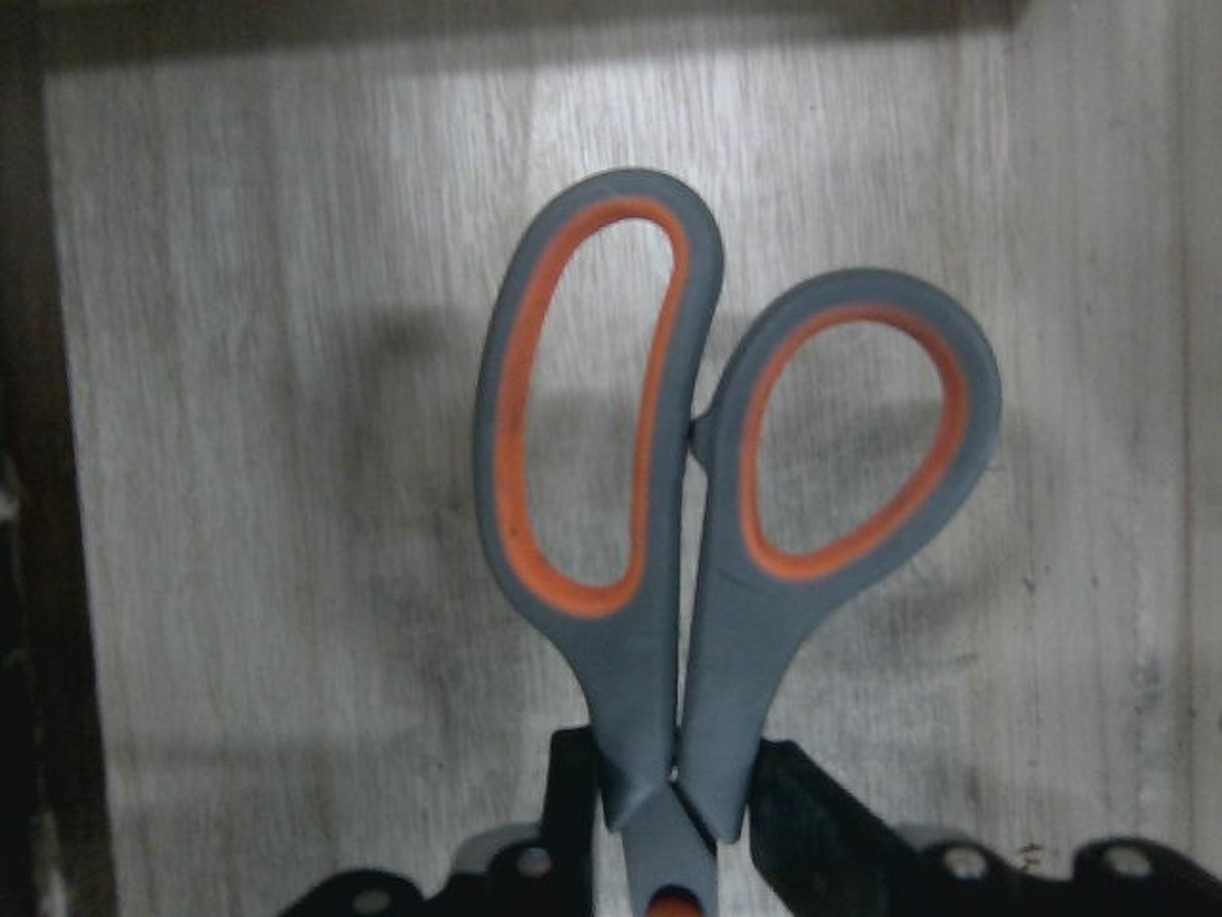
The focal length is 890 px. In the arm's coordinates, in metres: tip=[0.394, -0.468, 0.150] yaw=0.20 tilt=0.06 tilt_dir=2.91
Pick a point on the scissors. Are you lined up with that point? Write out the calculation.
Scissors: at (673, 784)
Going straight down, the gripper lands at: (681, 780)
Gap right in the image ≈ -0.001 m
Gap up in the image ≈ 0.004 m
Image right, in the arm's axes = (cos(yaw), sin(yaw)) = (cos(0.20), sin(0.20)) = (0.980, 0.199)
Image up, in the arm's axes = (-sin(yaw), cos(yaw)) = (-0.199, 0.980)
Move = gap right × image right + gap up × image up = -0.001 × (0.980, 0.199) + 0.004 × (-0.199, 0.980) = (-0.002, 0.004) m
New position = tip + move = (0.394, -0.468) + (-0.002, 0.004) = (0.392, -0.464) m
Distance to move = √((-0.002)² + 0.004²) = 0.004 m
Lined up (within 0.02 m)? 0.004 < 0.02, so yes
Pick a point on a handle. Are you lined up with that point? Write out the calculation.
Handle: at (617, 631)
Going straight down, the gripper lands at: (681, 780)
Gap right in the image ≈ -0.010 m
Gap up in the image ≈ 0.032 m
Image right, in the arm's axes = (cos(yaw), sin(yaw)) = (cos(0.20), sin(0.20)) = (0.980, 0.199)
Image up, in the arm's axes = (-sin(yaw), cos(yaw)) = (-0.199, 0.980)
Move = gap right × image right + gap up × image up = -0.010 × (0.980, 0.199) + 0.032 × (-0.199, 0.980) = (-0.016, 0.029) m
New position = tip + move = (0.394, -0.468) + (-0.016, 0.029) = (0.378, -0.439) m
Distance to move = √((-0.016)² + 0.029²) = 0.033 m
Lined up (within 0.02 m)? 0.033 ≥ 0.02, so no
